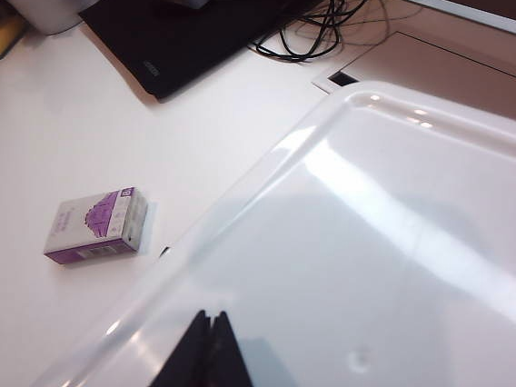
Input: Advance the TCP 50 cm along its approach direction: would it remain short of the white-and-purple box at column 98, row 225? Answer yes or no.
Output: No
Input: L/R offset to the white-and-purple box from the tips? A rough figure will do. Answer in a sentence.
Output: The sideways correction needed to align the end effector with the white-and-purple box is 12 cm to the left.
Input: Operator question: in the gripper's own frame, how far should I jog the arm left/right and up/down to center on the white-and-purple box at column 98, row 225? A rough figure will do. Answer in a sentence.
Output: In the end effector's frame, pointing the fingers straight at the white-and-purple box at column 98, row 225 calls for a shift of 12 cm to the left and 14 cm down.
